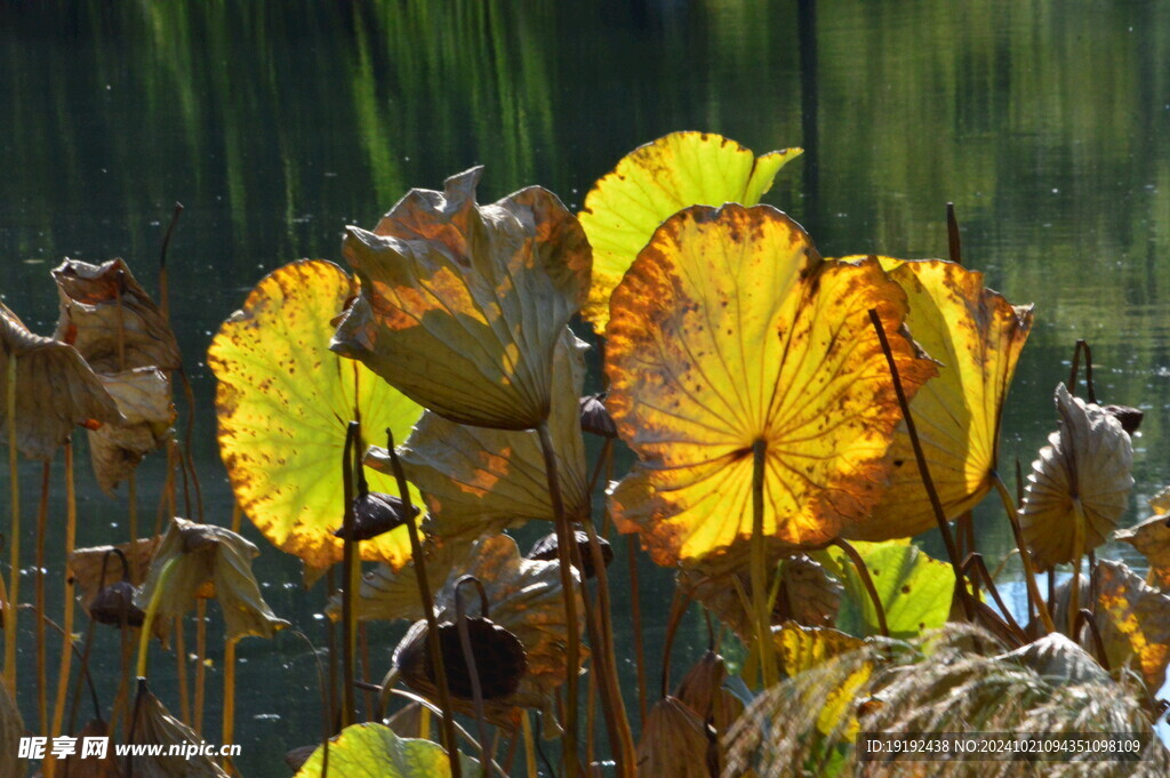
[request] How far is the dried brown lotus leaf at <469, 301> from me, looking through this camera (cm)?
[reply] 249 cm
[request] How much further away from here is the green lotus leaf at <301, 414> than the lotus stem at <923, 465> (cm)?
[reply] 60 cm
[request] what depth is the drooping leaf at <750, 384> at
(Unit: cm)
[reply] 264 cm
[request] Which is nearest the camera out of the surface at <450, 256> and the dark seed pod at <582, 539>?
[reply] the surface at <450, 256>
